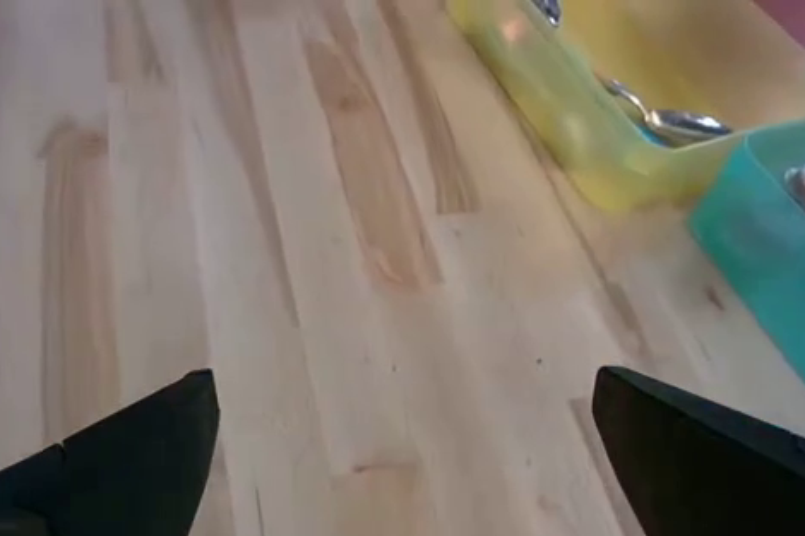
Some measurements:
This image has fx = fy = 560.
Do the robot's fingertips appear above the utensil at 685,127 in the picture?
No.

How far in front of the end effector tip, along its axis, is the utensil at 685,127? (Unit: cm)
Along the tool axis, the utensil at 685,127 sits beyond the tool tip by 32.2 centimetres.

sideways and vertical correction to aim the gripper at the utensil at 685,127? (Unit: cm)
The sideways and vertical offset from the gripper's axis to the utensil at 685,127 is 21.7 centimetres to the right and 3.5 centimetres up.

